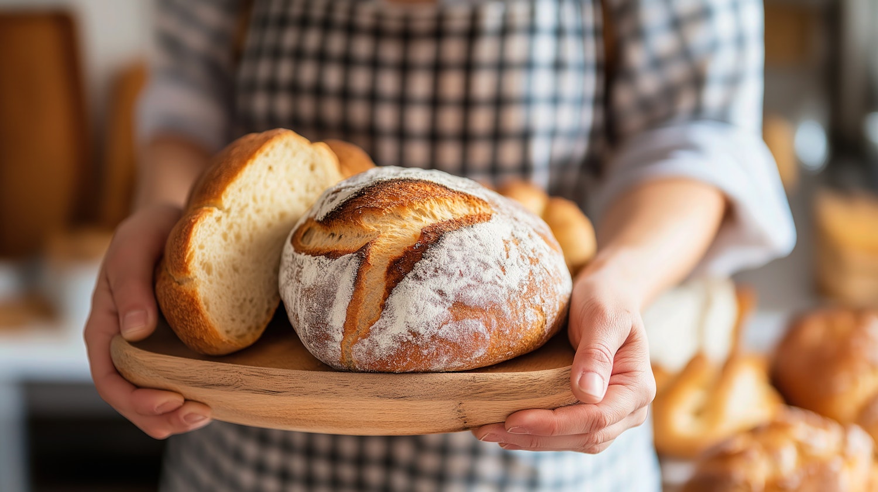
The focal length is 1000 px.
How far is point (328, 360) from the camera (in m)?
0.633
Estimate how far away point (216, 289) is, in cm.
67.3
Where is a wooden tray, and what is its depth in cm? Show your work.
Position in the image: (344, 394)
Edges: (116, 365), (572, 397)
Span in pixels = sqrt((572 - 116)**2 + (397 - 365)**2) = 457 px
Real span ~ 27.8 cm
Depth = focal length * real span / span in pixels = 1000 * 27.8 / 457 = 60.8 cm
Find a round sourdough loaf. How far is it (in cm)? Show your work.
Position in the image: (421, 274)
Edges: (282, 267), (572, 282)
Span in pixels = sqrt((572 - 282)**2 + (282 - 267)**2) = 290 px
Real span ~ 18.4 cm
Depth = focal length * real span / span in pixels = 1000 * 18.4 / 290 = 63.4 cm
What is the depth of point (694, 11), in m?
0.908
